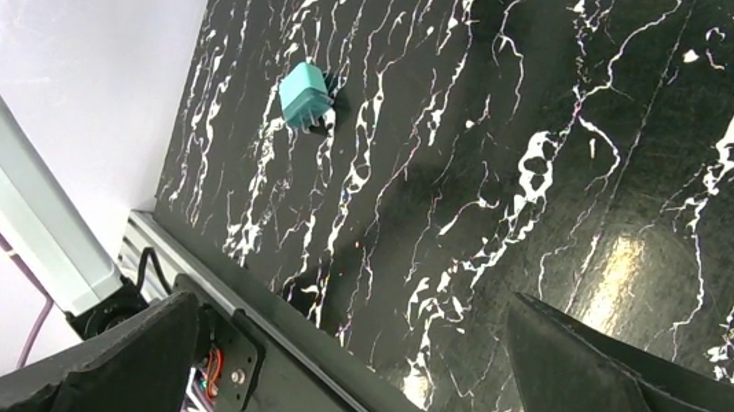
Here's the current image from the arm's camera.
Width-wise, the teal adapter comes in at 45 mm.
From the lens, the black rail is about 422 mm away.
